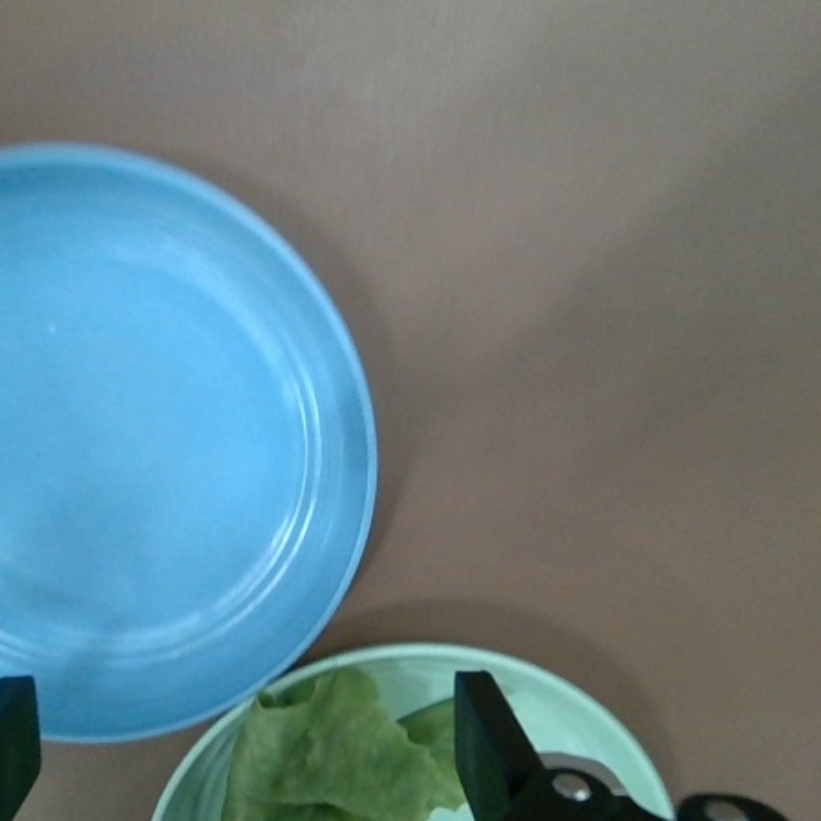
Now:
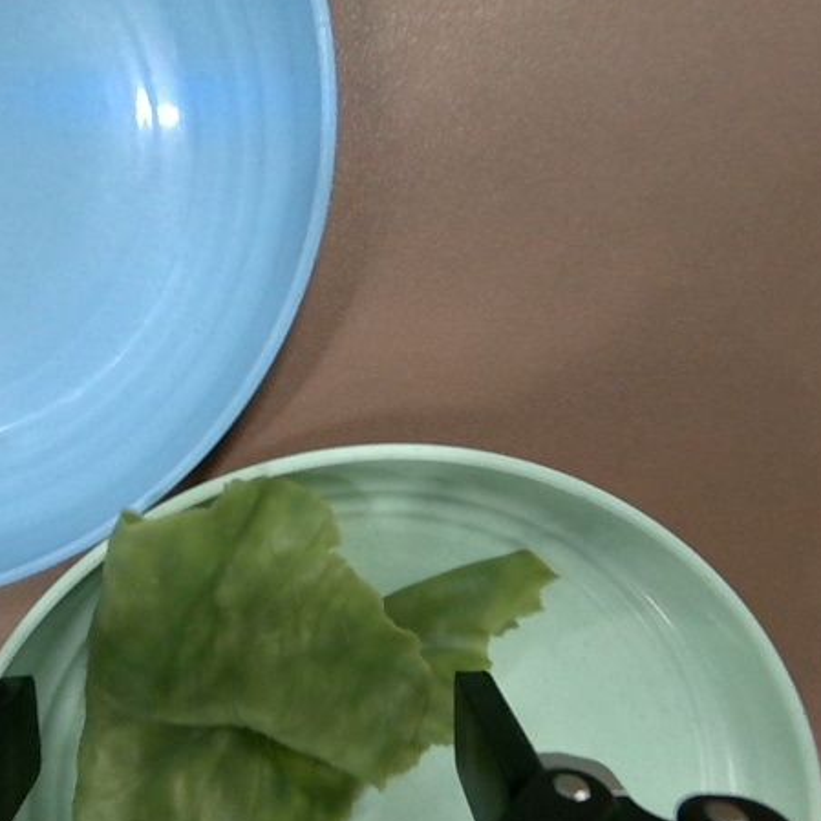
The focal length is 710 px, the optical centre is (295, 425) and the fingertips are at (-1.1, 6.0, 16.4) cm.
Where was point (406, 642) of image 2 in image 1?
[421, 751]
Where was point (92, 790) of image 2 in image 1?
out of view
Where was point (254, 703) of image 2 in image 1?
[330, 791]
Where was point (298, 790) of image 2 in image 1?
out of view
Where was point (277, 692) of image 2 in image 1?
[344, 784]
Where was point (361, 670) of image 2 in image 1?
[394, 768]
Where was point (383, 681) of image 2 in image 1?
[407, 773]
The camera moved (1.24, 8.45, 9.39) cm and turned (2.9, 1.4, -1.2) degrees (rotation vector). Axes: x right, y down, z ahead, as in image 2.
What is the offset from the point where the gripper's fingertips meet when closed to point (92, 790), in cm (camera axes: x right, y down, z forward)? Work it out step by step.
In image 1: out of view, so can't triangulate
Estimated depth ≈ 14.6 cm
Right of the camera = (x − centre x) × depth / focal length = (92 − 295) × 14.6 / 710 = -4.2 cm
Down from the camera = (y − centre y) × depth / focal length = (790 − 425) × 14.6 / 710 = 7.5 cm
Offset = (right, down, depth) − fingertips = (-4.2, 7.5, 14.6) − (-1.1, 6.0, 16.4) = (-3.1, 1.5, -1.8) cm
If I closed now, would that point be between the fingertips? maybe
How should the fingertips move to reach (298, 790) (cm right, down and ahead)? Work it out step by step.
In image 1: out of view, so can't triangulate
Estimated depth ≈ 15.5 cm
Right of the camera = (x − centre x) × depth / focal length = (298 − 295) × 15.5 / 710 = 0.1 cm
Down from the camera = (y − centre y) × depth / focal length = (790 − 425) × 15.5 / 710 = 8.0 cm
Offset = (right, down, depth) − fingertips = (0.1, 8.0, 15.5) − (-1.1, 6.0, 16.4) = (1.2, 2.0, -0.9) cm
If I closed now, would that point be between the fingertips? no
